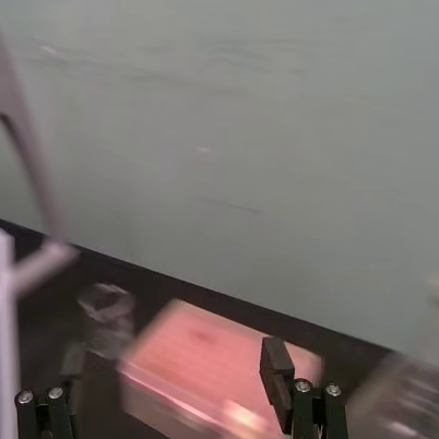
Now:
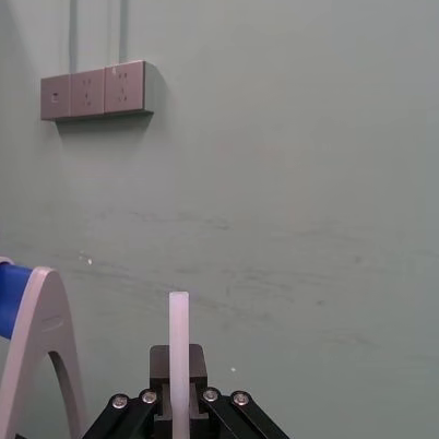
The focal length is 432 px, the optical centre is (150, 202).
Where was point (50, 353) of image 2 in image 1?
[0, 117]
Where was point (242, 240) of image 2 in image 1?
[216, 7]
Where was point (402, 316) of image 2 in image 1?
[381, 78]
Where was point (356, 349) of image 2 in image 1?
[328, 119]
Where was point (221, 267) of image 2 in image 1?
[191, 40]
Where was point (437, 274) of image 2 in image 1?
[427, 27]
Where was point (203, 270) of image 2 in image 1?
[173, 46]
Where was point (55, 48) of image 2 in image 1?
out of view
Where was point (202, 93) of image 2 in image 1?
out of view
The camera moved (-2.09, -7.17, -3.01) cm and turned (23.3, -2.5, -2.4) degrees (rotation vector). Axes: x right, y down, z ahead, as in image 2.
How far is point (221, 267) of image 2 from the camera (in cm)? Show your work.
Match in image 1: (191, 40)
Lens distortion: small
Corrected for the turn = (191, 40) rotated by (-23.3, 2.5, 2.4) degrees = (210, 224)
Shift in y = 224 - 267 = -43 px
Pixels from centre = 224 - 202 = 22 px
Depth = (focal length * move down - pixels from centre * move ahead) / shift = (432 * (-7.17) - 22 * (-3.01)) / (-43) = (-3097.44 - (-66.22)) / (-43) = -3031.22 / (-43) = 70.5 cm
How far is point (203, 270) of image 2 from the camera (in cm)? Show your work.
Match in image 1: (173, 46)
Lens distortion: small
Corrected for the turn = (173, 46) rotated by (-23.3, 2.5, 2.4) degrees = (193, 229)
Shift in y = 229 - 270 = -41 px
Pixels from centre = 229 - 202 = 27 px
Depth = (focal length * move down - pixels from centre * move ahead) / shift = (432 * (-7.17) - 27 * (-3.01)) / (-41) = (-3097.44 - (-81.27)) / (-41) = -3016.17 / (-41) = 73.6 cm
